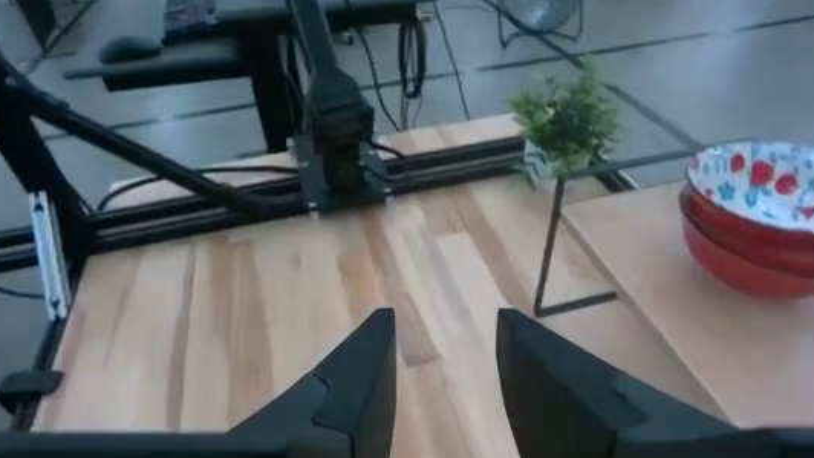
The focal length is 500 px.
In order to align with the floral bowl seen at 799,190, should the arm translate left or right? The answer is right.
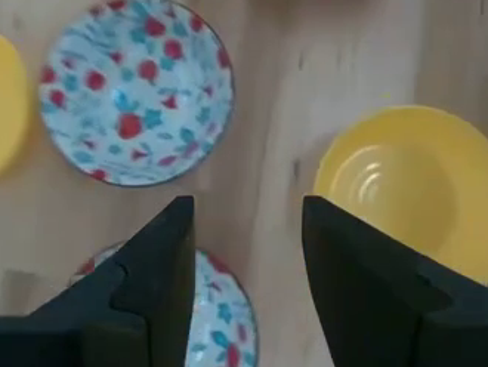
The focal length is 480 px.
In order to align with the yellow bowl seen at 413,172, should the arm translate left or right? The answer is right.
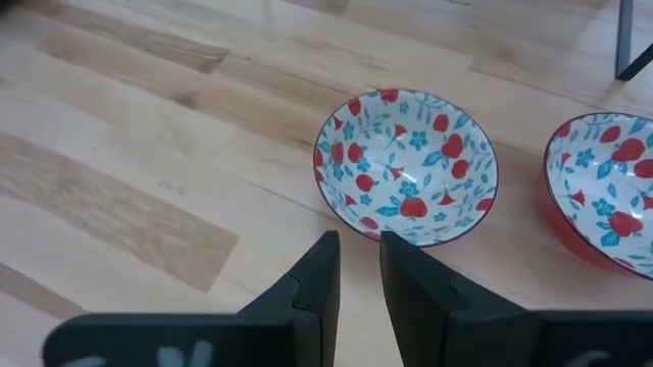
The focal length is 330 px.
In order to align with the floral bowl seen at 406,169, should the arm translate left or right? The answer is right.
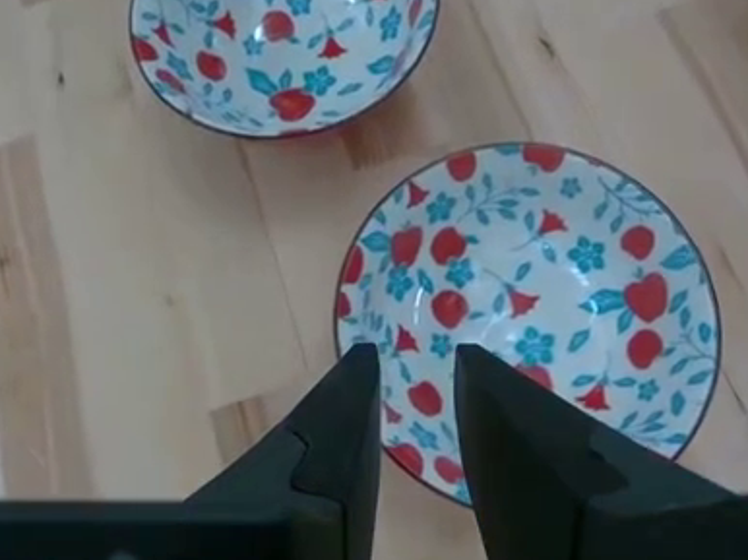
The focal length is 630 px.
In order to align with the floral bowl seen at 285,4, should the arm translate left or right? The answer is left.
